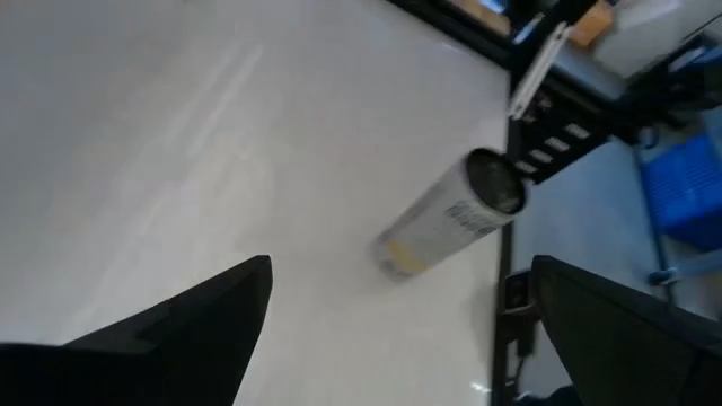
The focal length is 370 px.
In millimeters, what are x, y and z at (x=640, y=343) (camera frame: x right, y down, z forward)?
(52, 26, 68)

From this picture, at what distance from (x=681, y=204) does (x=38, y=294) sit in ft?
9.090

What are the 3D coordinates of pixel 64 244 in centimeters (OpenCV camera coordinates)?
(-22.9, 2.9, 27.6)

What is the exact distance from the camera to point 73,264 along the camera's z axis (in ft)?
0.894

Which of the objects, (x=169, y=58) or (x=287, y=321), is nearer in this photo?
(x=287, y=321)

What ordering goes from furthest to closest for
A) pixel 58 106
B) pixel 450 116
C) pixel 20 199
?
pixel 450 116, pixel 58 106, pixel 20 199

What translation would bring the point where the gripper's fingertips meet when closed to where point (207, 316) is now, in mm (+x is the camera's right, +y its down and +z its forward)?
(-42, 3, -37)

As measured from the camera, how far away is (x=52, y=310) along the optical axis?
0.838 ft

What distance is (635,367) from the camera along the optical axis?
0.226ft

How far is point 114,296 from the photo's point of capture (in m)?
0.274

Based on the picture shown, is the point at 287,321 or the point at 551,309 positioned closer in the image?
the point at 551,309

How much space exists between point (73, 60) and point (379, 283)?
0.363 metres

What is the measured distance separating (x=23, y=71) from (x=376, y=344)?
15.70 inches

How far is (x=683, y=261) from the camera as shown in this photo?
6.818 feet

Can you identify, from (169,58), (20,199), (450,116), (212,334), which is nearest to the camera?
(212,334)

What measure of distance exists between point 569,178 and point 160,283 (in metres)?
2.183

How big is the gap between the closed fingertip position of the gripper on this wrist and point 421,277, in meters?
0.285

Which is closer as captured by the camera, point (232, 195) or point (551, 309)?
point (551, 309)

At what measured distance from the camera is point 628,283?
182.3cm

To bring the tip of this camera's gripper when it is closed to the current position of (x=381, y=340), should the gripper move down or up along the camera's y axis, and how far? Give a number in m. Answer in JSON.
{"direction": "down", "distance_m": 0.105}

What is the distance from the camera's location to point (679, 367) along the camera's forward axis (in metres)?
0.060

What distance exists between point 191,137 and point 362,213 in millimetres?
187

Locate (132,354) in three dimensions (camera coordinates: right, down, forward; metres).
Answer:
(-0.035, 0.022, 0.054)

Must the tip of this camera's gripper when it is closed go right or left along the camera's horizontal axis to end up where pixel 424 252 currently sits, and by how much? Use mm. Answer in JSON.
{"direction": "right", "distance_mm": 41}

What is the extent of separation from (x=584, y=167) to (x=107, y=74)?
7.803 ft

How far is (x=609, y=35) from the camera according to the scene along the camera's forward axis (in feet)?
9.337

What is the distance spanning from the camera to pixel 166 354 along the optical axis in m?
0.061
